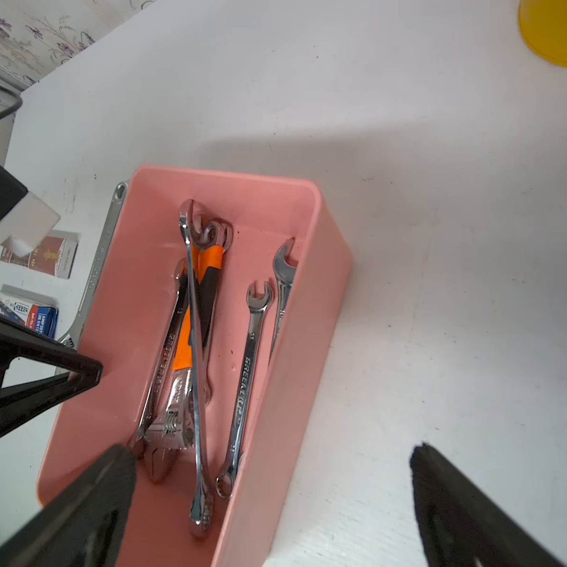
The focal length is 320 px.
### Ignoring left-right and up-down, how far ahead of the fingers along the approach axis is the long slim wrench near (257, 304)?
About 6.1 inches.

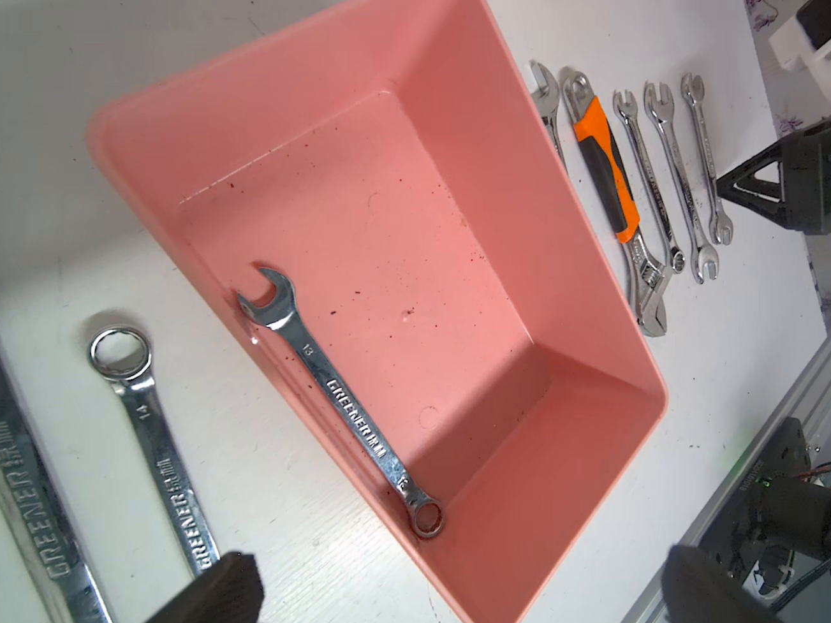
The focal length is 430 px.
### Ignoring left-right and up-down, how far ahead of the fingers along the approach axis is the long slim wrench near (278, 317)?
About 5.2 inches.

